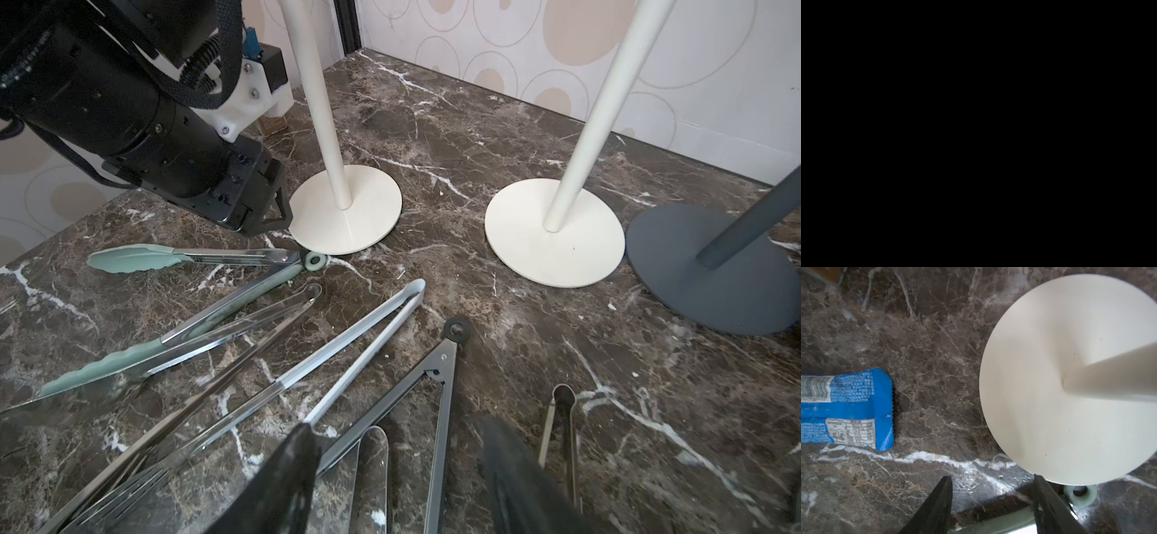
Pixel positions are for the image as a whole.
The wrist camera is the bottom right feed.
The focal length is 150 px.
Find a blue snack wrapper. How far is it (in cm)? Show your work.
Pixel: (849, 410)
Edge pixels: (836, 375), (836, 443)
Size in pixels = 443 − 375 = 68 px
Real size ≈ 5.4 cm
Depth = focal length × real size ÷ size in pixels = 150 × 5.4 ÷ 68 = 11.9 cm
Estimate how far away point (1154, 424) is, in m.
0.105
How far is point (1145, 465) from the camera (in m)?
0.112
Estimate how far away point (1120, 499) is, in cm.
11.6
